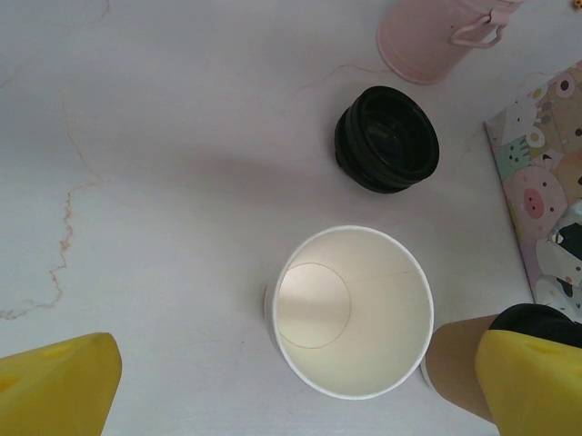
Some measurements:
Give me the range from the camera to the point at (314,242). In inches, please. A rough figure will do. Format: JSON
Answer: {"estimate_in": 8}
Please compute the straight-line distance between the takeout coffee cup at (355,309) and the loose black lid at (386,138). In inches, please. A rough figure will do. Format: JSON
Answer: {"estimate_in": 6}
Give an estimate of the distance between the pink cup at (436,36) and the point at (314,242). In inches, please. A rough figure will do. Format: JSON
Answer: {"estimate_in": 9}
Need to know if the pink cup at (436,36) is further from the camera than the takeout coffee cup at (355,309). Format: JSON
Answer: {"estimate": true}
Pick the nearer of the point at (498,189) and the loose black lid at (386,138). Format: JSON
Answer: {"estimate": "loose black lid at (386,138)"}
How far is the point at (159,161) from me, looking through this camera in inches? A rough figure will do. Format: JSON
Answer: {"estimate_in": 11}
